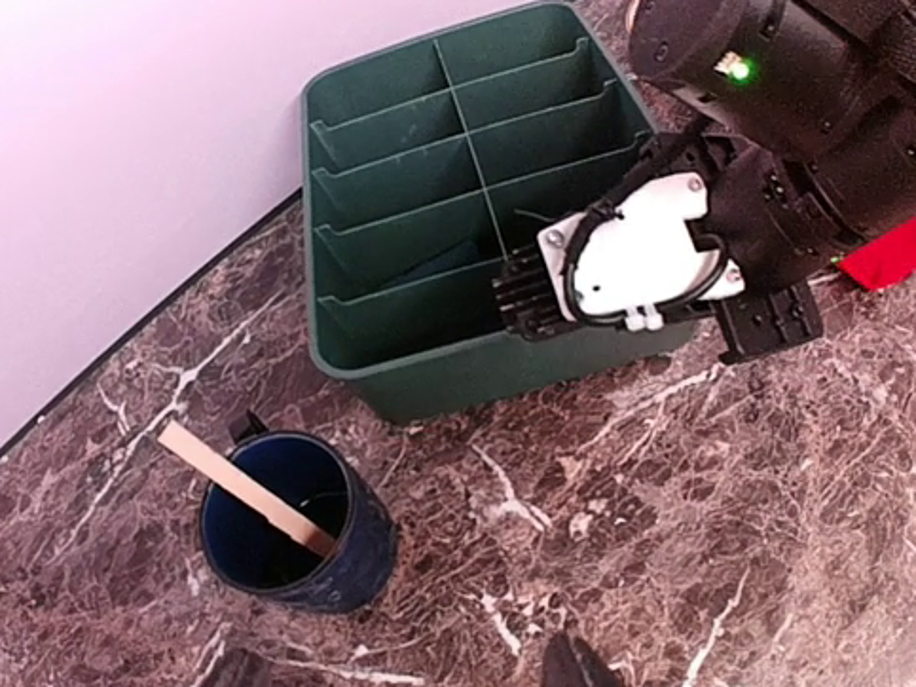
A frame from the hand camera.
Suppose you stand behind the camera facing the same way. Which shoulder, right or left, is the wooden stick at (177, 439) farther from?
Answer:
Right
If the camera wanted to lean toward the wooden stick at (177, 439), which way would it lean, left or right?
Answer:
Left
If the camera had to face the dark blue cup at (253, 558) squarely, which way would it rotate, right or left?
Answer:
Left
